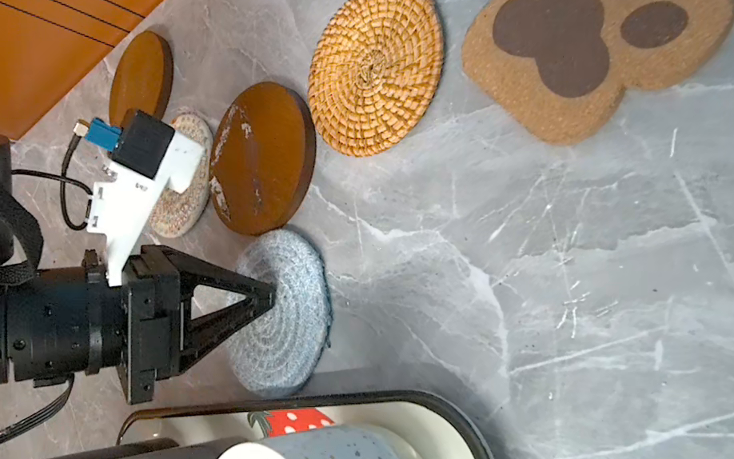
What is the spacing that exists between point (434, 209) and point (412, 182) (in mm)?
22

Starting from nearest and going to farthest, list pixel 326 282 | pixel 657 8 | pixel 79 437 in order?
pixel 657 8 → pixel 326 282 → pixel 79 437

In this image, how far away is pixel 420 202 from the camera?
316mm

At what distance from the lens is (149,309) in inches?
11.16

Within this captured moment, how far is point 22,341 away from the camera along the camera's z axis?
26.8cm

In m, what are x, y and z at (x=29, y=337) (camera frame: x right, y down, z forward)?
(-0.176, 0.052, 0.269)

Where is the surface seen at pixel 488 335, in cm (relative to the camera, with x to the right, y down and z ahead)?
(6.0, 4.9, 28.3)

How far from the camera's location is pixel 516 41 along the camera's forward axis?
281 millimetres

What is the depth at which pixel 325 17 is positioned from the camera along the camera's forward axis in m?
0.380

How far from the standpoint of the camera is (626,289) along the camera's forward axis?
0.809ft

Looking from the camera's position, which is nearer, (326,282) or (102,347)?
(102,347)

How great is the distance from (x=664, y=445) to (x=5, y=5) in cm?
67.7

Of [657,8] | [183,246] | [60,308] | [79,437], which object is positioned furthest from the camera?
[79,437]

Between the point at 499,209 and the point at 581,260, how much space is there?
0.153 ft

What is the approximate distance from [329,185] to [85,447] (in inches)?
15.26

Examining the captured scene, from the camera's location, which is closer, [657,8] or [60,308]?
[657,8]

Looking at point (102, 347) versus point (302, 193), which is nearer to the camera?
point (102, 347)

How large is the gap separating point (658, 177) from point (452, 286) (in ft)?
0.358

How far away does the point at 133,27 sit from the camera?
0.613m

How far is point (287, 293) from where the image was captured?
36.5 cm

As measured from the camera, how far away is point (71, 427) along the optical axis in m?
0.555

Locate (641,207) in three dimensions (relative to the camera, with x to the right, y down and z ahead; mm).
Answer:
(118, -10, 246)

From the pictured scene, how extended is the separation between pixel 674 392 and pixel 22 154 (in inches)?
32.50
